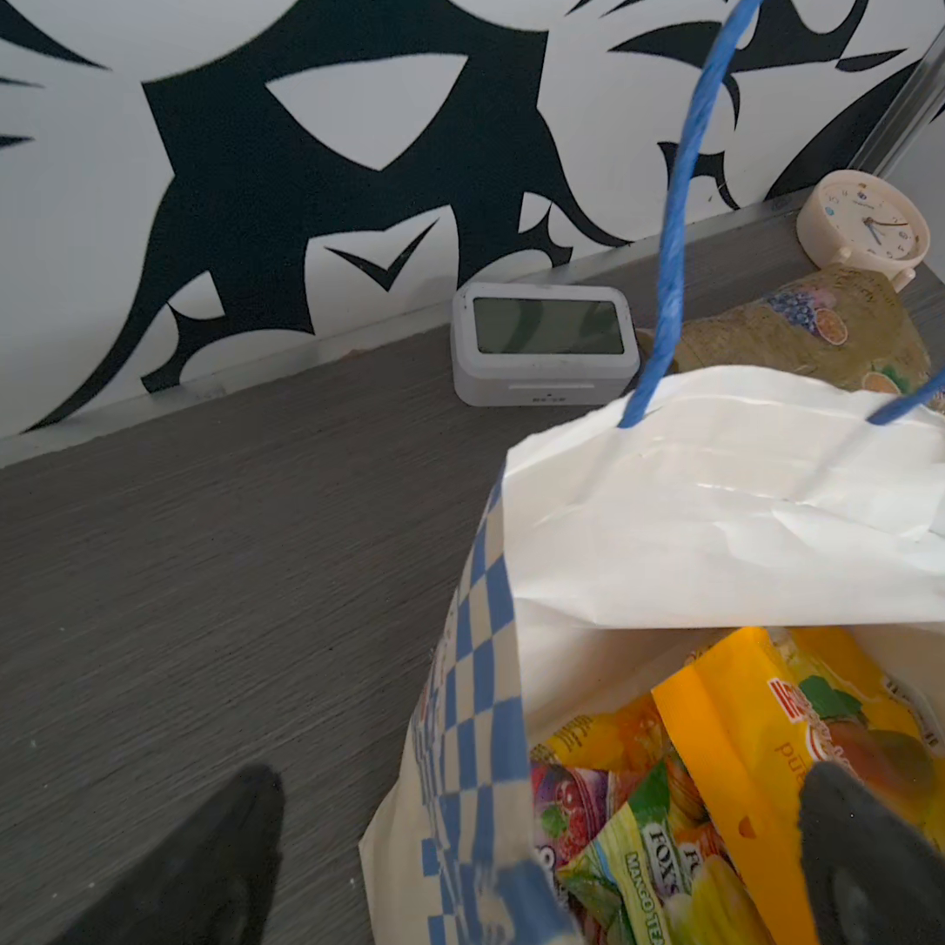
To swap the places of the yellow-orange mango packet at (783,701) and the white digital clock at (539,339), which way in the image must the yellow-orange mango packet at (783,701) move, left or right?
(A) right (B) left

(B) left

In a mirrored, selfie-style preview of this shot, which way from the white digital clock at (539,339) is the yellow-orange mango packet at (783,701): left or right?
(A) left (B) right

(A) left

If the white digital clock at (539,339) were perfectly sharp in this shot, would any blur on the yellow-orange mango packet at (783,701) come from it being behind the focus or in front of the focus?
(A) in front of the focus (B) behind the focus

(A) in front of the focus

